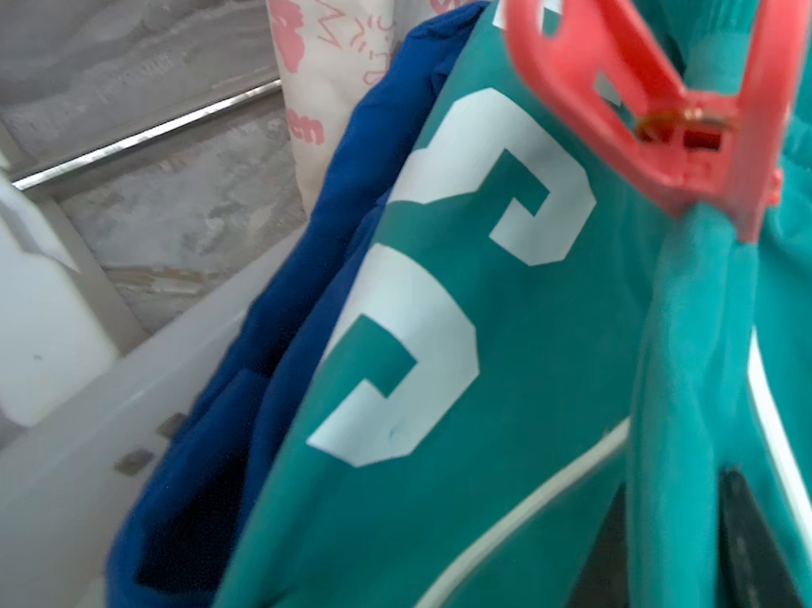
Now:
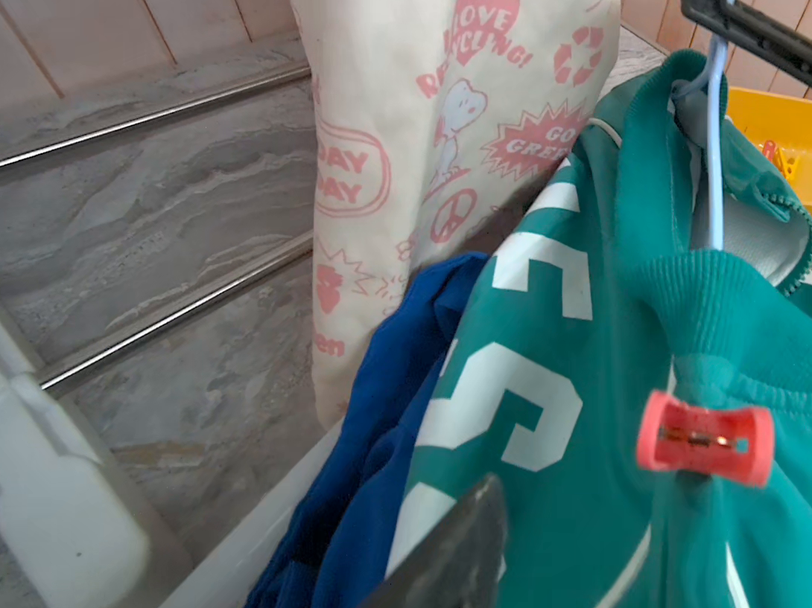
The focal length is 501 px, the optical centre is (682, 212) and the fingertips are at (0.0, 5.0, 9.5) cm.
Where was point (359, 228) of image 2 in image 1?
out of view
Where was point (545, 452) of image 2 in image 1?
[546, 245]
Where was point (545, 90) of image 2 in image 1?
out of view
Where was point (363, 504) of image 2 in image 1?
[329, 297]
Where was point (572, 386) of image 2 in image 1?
[587, 179]
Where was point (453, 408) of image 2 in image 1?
[433, 159]
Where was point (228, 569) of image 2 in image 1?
[166, 367]
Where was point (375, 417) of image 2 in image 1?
[352, 209]
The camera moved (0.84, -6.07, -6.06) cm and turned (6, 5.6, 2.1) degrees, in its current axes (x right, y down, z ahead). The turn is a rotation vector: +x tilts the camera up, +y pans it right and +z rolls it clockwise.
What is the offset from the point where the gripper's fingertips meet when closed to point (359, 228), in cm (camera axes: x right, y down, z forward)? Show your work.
Same point in image 1: out of view, so can't triangulate
Depth ≈ 18.8 cm
Right of the camera = (x - centre x) * depth / focal length = (359 - 682) * 18.8 / 501 = -12.1 cm
Down from the camera = (y - centre y) * depth / focal length = (228 - 212) * 18.8 / 501 = 0.6 cm
Offset = (right, down, depth) - fingertips = (-12.1, 0.6, 18.8) - (0.0, 5.0, 9.5) = (-12.1, -4.4, 9.3) cm
Would closing now pinch that exact spot? no
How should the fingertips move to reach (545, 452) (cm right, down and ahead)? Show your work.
Same point in image 1: (546, 245)
Lens distortion: small, but non-square pixels can throw off triangulation
Depth ≈ 17.8 cm
Right of the camera ≈ -4.9 cm
Down from the camera ≈ 8.0 cm
Offset = (right, down, depth) - fingertips = (-4.9, 8.0, 17.8) - (0.0, 5.0, 9.5) = (-4.9, 3.0, 8.3) cm
Would closing now pinch that exact spot? no
